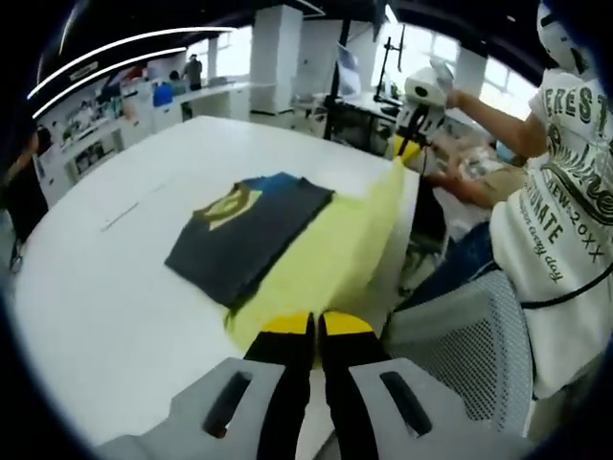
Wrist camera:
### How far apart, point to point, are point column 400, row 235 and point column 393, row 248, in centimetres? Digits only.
4.6

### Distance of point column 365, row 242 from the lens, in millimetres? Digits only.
160

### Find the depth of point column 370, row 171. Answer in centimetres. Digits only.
56.1

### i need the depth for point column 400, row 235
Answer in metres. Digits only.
0.374

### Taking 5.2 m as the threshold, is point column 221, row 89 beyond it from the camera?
Nope

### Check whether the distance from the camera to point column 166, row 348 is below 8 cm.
Nope

